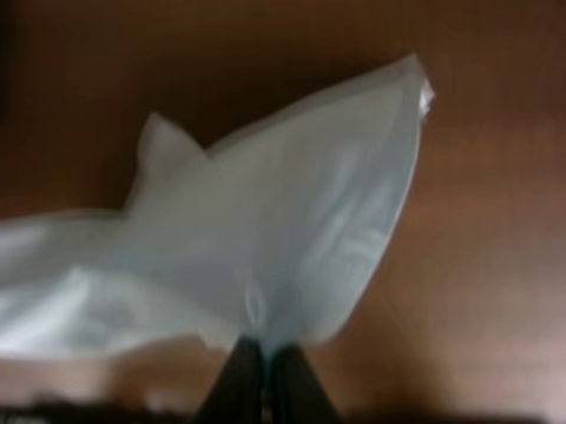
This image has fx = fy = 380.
Along the viewing direction, how far away is point 432,256 in centimeters?
Answer:
42.0 centimetres
From the camera, how far is point 525,54 in centimeters?
Answer:
40.0 centimetres
What's the camera depth reading for point 547,379 in centimeters?
Answer:
39.4 centimetres
distance camera point 71,146
I need it in centimeters.
Answer:
53.8 centimetres
Looking at this photo, what's the depth of point 114,346 in centimeters?
Answer:
50.3 centimetres
Give the depth of point 347,26 relative to the camera. I need it in centimeters.
Answer:
44.4 centimetres
Checking: how far is point 177,396 from point 525,54 in centimeters?
Answer:
56.6 centimetres
